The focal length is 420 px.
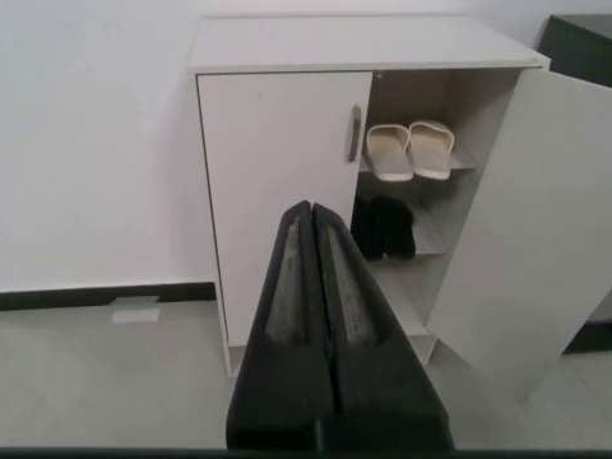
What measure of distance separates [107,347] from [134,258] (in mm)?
222

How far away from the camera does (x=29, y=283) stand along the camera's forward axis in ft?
3.217

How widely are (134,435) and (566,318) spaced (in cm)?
81.0

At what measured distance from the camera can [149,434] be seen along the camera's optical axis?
0.813 meters

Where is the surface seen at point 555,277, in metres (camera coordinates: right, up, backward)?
(0.375, -0.072, -0.648)

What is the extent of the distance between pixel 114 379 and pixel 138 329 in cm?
13.6

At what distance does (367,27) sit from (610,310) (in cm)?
78.5

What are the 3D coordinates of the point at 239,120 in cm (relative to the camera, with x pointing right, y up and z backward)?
(-9.0, 14.5, -54.9)

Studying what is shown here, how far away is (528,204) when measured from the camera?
2.114ft

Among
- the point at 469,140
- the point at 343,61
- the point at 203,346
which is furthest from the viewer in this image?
the point at 203,346

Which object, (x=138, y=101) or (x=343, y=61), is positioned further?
(x=138, y=101)

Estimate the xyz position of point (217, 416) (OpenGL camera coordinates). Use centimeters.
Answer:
(-18.5, -38.9, -84.6)

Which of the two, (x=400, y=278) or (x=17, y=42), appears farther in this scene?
(x=400, y=278)

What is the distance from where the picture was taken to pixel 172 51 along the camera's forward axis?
69.7 cm

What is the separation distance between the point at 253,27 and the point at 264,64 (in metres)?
0.174

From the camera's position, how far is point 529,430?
894 mm

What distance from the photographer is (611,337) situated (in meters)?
1.015

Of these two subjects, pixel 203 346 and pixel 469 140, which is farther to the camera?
pixel 203 346

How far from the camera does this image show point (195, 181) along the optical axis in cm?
86.1

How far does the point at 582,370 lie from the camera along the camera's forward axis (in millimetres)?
1002

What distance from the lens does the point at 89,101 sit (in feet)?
2.386

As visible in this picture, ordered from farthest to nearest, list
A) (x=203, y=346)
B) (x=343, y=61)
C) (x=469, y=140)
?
(x=203, y=346) → (x=469, y=140) → (x=343, y=61)

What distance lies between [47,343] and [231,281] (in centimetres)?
56.3
